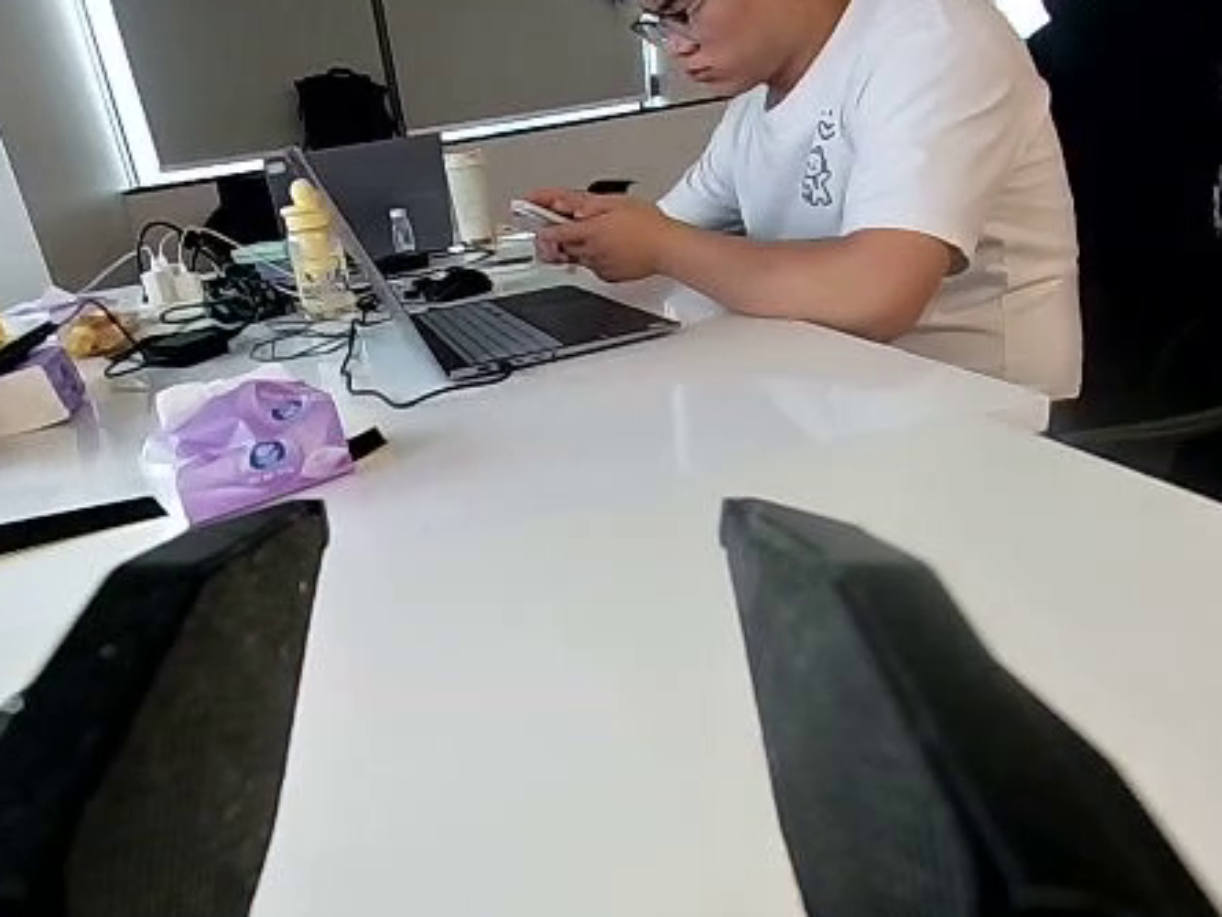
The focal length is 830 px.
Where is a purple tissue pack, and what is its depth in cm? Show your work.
Location: (259, 440)
Opposite edges: (166, 466), (335, 410)
Span in the image = √((335 − 166)² + (466 − 410)²) = 178 px
Physical span ≈ 11.0 cm
Distance = focal length × physical span ÷ span in the image = 830 × 11.0 ÷ 178 = 51.3 cm
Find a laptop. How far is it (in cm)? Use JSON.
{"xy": [492, 333], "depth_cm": 87.2}
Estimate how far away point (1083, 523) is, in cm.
37.7
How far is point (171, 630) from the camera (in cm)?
6.7
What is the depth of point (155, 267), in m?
1.293
